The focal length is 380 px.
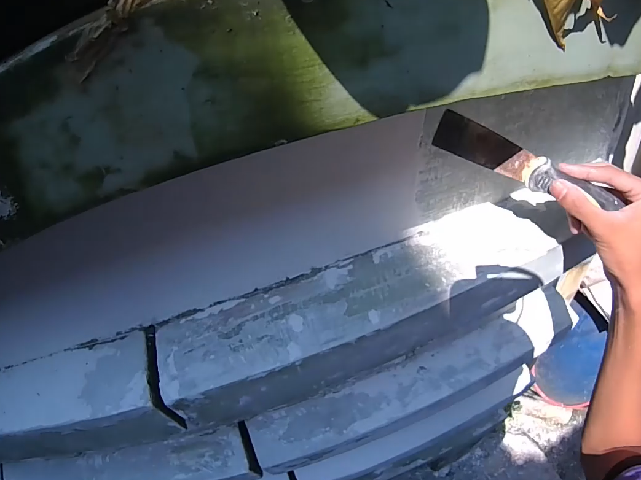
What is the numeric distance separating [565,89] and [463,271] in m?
0.225

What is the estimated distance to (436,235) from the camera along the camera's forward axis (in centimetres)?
38.1

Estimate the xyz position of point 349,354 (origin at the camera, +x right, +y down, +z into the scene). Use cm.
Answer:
(2.4, 10.2, 32.5)

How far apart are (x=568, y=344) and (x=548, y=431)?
554 millimetres

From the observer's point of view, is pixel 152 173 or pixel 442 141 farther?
pixel 442 141

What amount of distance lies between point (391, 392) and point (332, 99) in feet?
1.625

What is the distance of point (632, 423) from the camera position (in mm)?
264

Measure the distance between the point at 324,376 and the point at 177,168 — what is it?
25.2 centimetres

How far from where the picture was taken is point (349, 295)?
344mm

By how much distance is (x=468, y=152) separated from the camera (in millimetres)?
295

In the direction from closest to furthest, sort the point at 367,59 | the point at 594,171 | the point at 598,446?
the point at 367,59 → the point at 594,171 → the point at 598,446

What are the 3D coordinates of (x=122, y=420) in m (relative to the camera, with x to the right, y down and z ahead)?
(-0.192, 0.168, 0.291)

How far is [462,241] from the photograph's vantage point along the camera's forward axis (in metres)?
0.368

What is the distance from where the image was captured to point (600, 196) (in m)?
0.251

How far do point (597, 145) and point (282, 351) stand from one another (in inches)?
18.17

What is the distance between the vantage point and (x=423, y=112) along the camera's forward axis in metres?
0.295

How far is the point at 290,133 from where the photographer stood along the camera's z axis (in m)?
0.161

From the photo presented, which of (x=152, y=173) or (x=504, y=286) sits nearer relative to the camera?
(x=152, y=173)

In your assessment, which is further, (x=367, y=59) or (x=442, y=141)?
(x=442, y=141)

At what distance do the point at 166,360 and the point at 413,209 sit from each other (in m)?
0.280

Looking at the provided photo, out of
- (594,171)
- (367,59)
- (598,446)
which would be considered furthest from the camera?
(598,446)

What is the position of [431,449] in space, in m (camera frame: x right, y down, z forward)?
(0.286, 0.592, 0.908)

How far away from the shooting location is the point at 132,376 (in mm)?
310
